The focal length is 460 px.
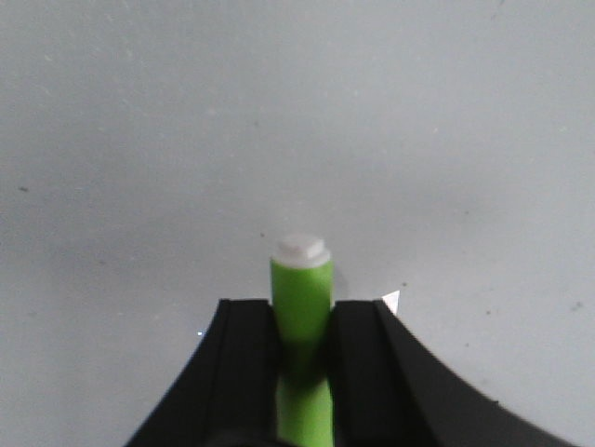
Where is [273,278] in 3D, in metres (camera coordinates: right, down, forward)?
(-0.005, 0.016, 0.109)

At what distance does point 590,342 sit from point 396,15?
0.123m

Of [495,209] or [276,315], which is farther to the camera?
[495,209]

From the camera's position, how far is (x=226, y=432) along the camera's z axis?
72 millimetres

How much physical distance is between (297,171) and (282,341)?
2.04 inches

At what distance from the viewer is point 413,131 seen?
13.8 cm

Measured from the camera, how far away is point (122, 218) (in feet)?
0.453

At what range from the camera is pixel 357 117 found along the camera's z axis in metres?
0.136

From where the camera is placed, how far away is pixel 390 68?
13.3 cm

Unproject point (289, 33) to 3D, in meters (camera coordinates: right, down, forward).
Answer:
(-0.001, -0.050, 0.130)

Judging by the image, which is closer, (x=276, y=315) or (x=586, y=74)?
(x=276, y=315)

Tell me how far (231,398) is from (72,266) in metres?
0.084

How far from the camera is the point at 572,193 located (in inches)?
5.66

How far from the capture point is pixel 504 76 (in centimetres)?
13.6

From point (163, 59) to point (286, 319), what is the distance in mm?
80

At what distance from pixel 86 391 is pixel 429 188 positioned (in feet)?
0.413

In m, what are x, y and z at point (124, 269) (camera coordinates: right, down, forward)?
(-0.052, 0.017, 0.141)

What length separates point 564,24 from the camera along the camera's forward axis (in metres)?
0.134

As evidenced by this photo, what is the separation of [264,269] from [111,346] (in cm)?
5.4

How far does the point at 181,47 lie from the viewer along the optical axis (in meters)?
0.129
